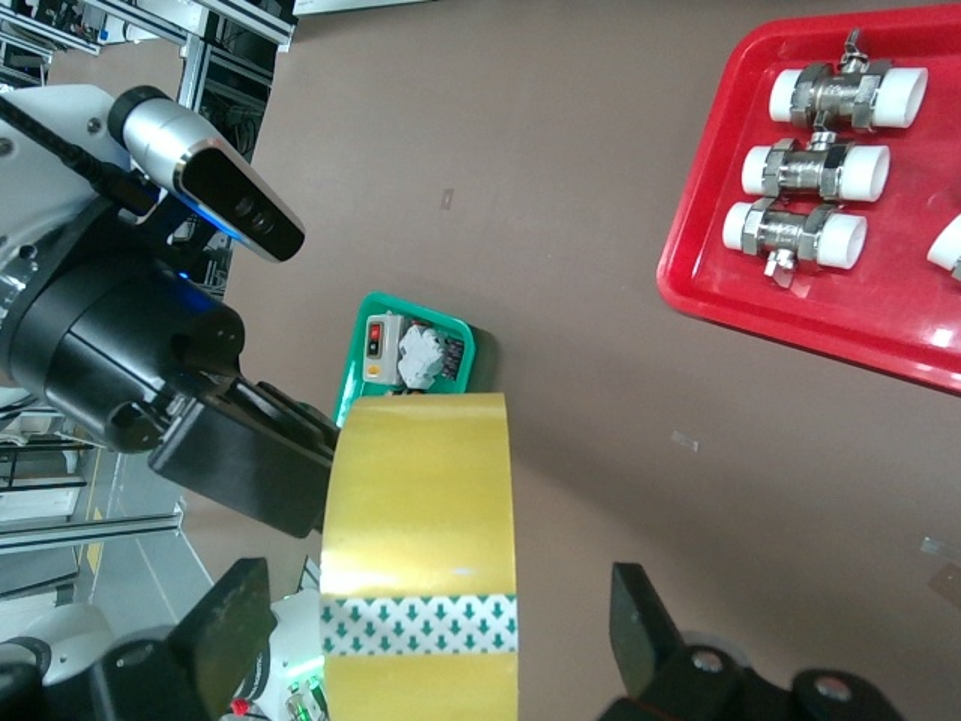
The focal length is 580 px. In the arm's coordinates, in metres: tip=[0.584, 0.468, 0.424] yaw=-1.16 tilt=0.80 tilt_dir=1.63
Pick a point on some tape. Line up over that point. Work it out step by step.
Tape: pixel (421, 511)
Going straight down, the gripper lands at: (480, 566)
Error right in the image ≈ -0.018 m
Error up in the image ≈ 0.016 m
Image right, in the arm's axes = (cos(yaw), sin(yaw)) = (cos(-1.16), sin(-1.16)) = (0.399, -0.917)
Image up, in the arm's axes = (-sin(yaw), cos(yaw)) = (0.917, 0.399)
Move = error right × image right + error up × image up = -0.018 × (0.399, -0.917) + 0.016 × (0.917, 0.399) = (0.007, 0.023) m
Target = tip + move = (0.584, 0.468) + (0.007, 0.023) = (0.591, 0.491) m
Distance to move = √(0.007² + 0.023²) = 0.024 m
Lined up before moving (within 0.02 m)? 0.024 ≥ 0.02, so no
